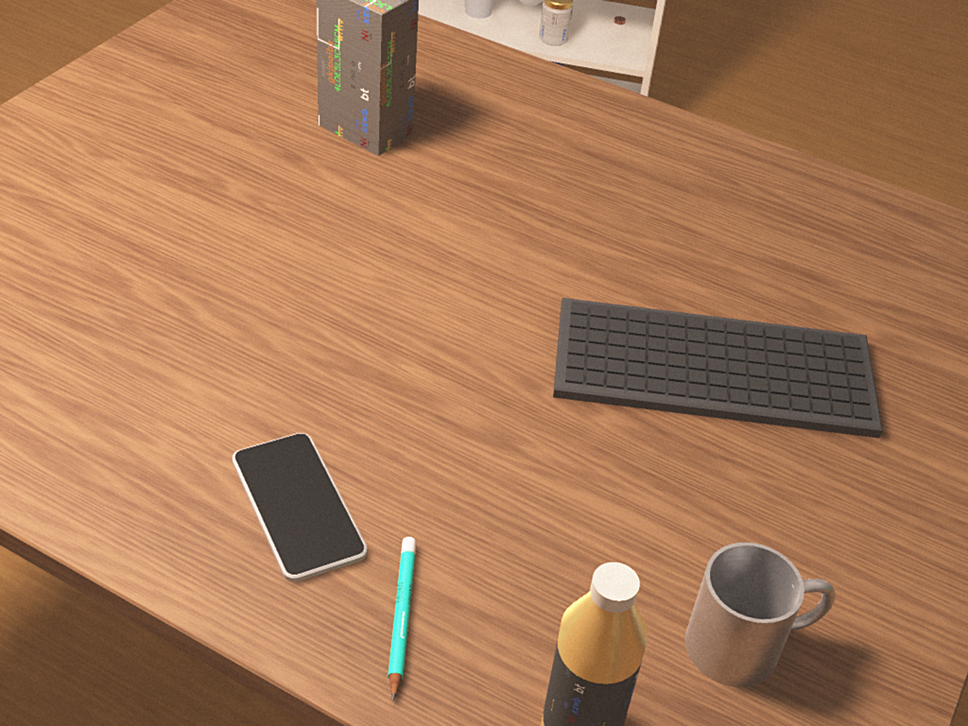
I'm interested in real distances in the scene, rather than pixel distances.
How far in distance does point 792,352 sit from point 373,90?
1.719 ft

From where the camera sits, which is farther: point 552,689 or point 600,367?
point 600,367

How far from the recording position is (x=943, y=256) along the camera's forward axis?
4.601 ft

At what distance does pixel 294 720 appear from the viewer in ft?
5.984

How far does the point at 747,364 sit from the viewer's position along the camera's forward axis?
1.235 meters

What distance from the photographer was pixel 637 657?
85.6 centimetres

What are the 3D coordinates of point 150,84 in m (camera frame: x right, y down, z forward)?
(-0.389, -0.325, 1.526)

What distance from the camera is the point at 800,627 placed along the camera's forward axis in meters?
1.011

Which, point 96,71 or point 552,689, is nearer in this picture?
point 552,689

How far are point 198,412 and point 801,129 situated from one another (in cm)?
218.3

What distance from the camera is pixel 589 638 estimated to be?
84.5 centimetres

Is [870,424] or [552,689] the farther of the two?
[870,424]

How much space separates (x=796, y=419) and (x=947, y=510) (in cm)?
15.2

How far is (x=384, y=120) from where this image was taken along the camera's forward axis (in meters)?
1.431

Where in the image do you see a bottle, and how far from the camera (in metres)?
(597,653), 0.846 metres

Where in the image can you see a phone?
(299,507)

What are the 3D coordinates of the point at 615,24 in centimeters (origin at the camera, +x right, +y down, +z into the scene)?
(29.1, -74.9, 288.3)

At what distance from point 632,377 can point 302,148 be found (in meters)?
0.492

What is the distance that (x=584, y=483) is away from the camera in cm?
113.0
